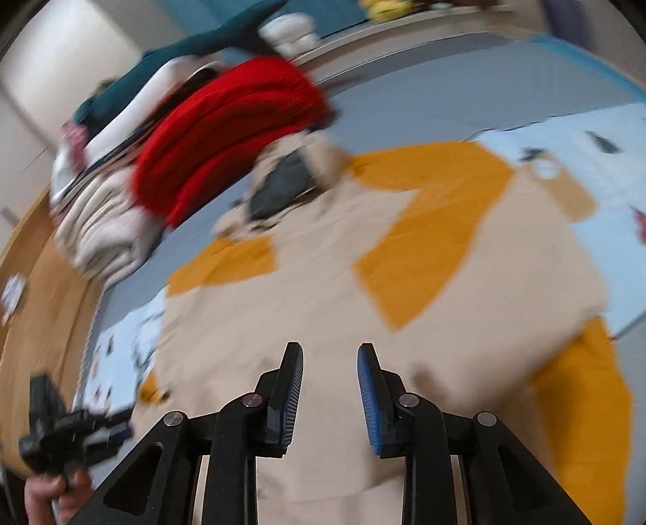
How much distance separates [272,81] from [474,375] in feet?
1.981

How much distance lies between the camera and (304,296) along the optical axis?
0.962ft

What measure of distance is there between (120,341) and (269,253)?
583 mm

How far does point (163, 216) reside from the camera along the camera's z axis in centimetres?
67.2

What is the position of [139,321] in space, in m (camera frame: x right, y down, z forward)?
(-0.465, 0.139, 0.534)

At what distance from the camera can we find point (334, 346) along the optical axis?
24.2 cm

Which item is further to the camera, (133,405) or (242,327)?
(133,405)

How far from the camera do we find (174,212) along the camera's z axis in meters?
0.658

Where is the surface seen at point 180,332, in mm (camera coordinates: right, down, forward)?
(-220, 104, 351)

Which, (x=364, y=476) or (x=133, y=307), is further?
(x=133, y=307)

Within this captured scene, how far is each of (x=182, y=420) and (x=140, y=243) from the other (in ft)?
2.630

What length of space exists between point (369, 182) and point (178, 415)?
13.33 inches

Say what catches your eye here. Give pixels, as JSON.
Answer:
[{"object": "wooden floor", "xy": [32, 290]}]

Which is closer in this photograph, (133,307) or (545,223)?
(545,223)

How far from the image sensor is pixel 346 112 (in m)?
0.562

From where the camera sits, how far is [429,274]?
23.0 centimetres

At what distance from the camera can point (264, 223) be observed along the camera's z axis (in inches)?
15.75

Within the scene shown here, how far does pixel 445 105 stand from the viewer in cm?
39.2
